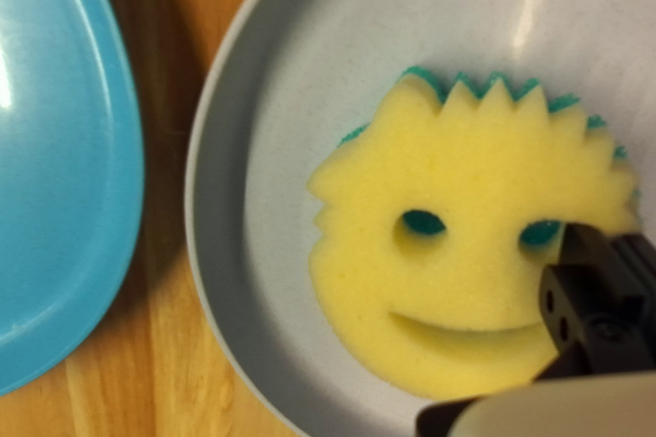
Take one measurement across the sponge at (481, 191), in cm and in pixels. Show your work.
Actual size: about 9.4 cm
Opposite edges: (366, 367), (545, 95)
Size in pixels = sqrt((545 - 366)^2 + (367 - 95)^2) = 326 px
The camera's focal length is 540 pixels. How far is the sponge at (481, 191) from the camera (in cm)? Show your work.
Depth = focal length * actual size / size in pixels = 540 * 9.4 / 326 = 15.6 cm
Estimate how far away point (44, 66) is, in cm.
16.4
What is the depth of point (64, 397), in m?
0.238
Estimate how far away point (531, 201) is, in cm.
14.5
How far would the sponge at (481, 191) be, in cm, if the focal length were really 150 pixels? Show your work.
Depth = focal length * actual size / size in pixels = 150 * 9.4 / 326 = 4.3 cm
